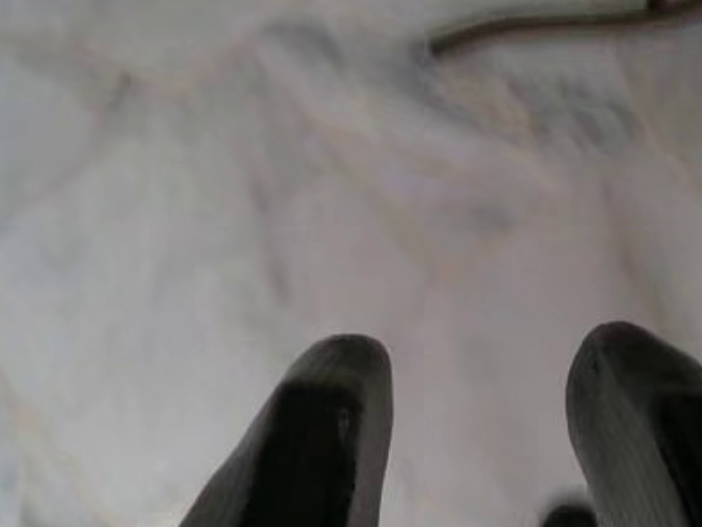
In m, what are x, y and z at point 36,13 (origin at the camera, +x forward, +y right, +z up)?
(0.899, -0.359, 0.287)

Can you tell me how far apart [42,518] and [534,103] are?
0.62 metres

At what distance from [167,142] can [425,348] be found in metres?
0.35

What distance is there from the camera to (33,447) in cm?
71.8

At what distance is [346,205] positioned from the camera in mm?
717

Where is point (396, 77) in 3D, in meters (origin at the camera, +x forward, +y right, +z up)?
(0.764, 0.049, 0.191)

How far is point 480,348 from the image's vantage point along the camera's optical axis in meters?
0.67

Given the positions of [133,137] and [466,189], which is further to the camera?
[133,137]

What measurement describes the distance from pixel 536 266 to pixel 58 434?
1.586ft

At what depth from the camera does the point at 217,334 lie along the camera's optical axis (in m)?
0.71

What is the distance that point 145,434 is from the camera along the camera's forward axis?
703mm

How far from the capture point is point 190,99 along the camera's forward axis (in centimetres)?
81.3

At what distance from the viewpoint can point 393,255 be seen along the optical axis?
2.285 ft

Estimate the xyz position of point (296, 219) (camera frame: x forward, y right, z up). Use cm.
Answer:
(72.2, -5.1, 4.2)

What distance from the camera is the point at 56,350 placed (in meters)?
0.74

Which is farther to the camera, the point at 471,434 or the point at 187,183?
the point at 187,183

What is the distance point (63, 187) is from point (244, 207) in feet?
0.73

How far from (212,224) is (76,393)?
0.21 metres

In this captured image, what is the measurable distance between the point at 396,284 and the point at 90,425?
322 millimetres

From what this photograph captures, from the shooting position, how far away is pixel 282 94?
0.79 metres
